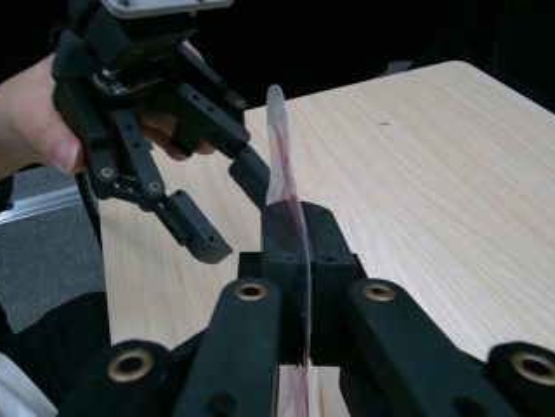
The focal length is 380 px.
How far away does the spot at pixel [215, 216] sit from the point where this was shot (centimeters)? 40.8cm
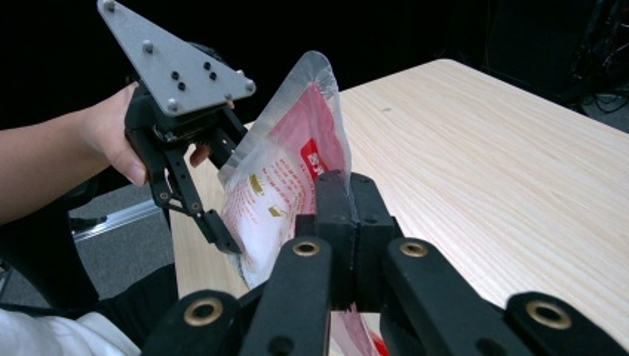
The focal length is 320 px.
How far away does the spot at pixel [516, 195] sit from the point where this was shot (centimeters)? 37.6cm
